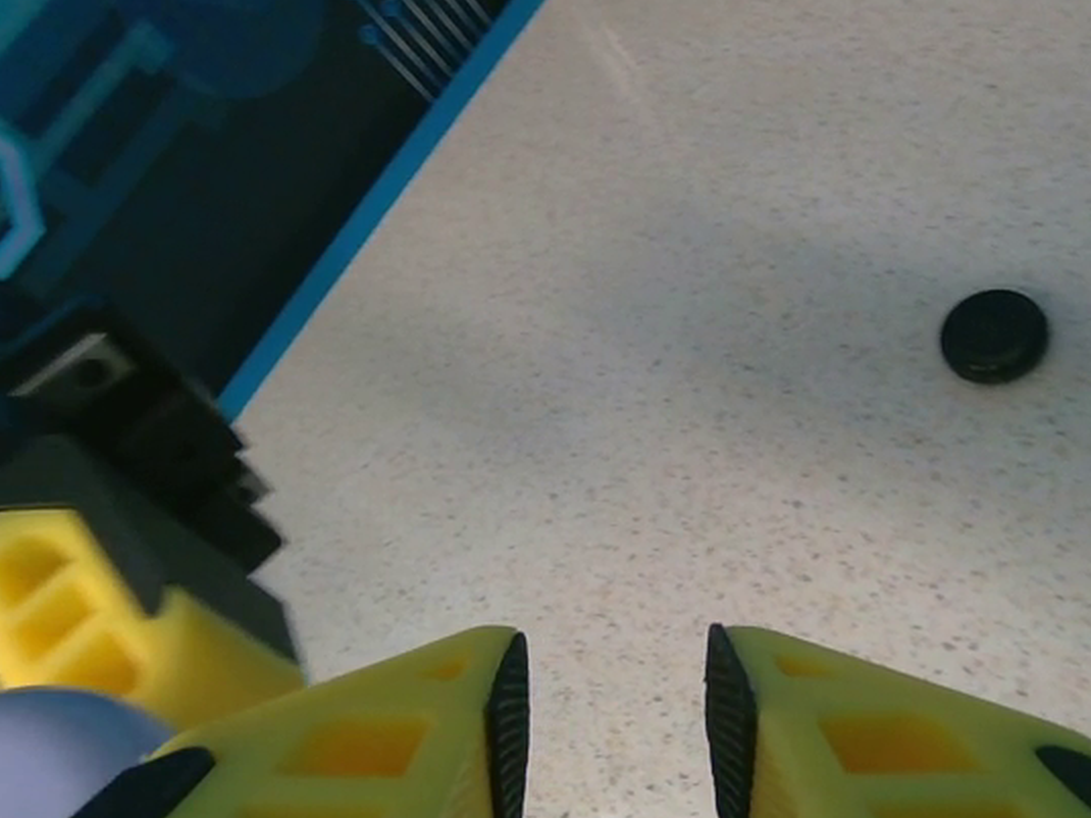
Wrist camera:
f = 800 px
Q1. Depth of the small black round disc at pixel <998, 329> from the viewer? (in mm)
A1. 379 mm

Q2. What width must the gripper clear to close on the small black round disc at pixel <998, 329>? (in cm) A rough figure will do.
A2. 5 cm

